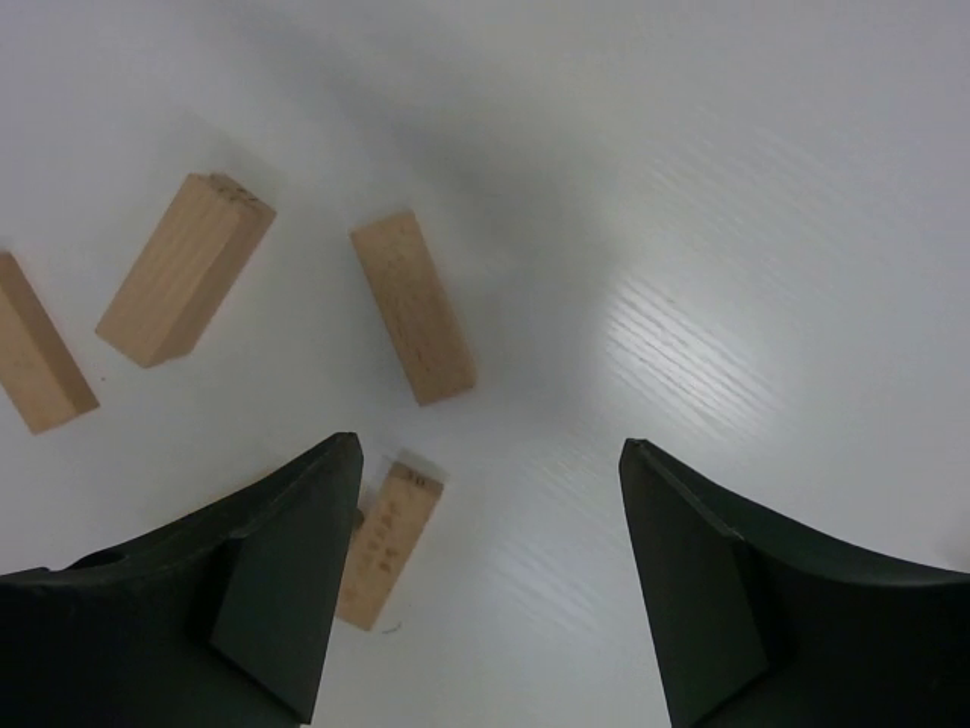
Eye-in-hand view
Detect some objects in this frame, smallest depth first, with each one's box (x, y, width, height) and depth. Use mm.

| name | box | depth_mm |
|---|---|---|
| wooden block | [97, 174, 177, 193] | 218 |
| wooden block | [352, 212, 124, 193] | 238 |
| wooden block | [0, 252, 99, 182] | 252 |
| wooden block | [336, 463, 107, 168] | 257 |

